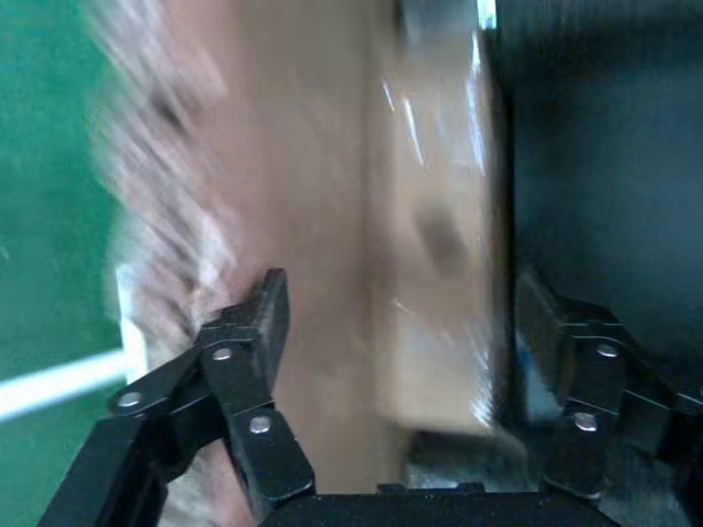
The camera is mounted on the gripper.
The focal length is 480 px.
Input: Roughly how far is pixel (x=531, y=249) from pixel (x=593, y=347) in the actual scene? Tell me briefly.
Output: ~13.7 centimetres
Input: Answer this for the image: pixel (x=691, y=333) closer to the camera than pixel (x=593, y=347)?
Output: Nope
Input: please estimate depth for pixel (x=531, y=249)
Tell me briefly.
Output: Maybe 24.3 centimetres.
Input: Please estimate how far pixel (x=680, y=390) lies from pixel (x=691, y=333). Tell me briefly.
Output: It comes to 15.1 centimetres.
Input: For my depth test, please say which of pixel (x=680, y=390) and pixel (x=401, y=502) is the farther object. Tell me briefly.
Output: Pixel (x=680, y=390) is more distant.
Input: whats closer to the camera pixel (x=472, y=228) or pixel (x=88, y=481)
Tell me briefly.
Output: Pixel (x=88, y=481) is the nearer one.
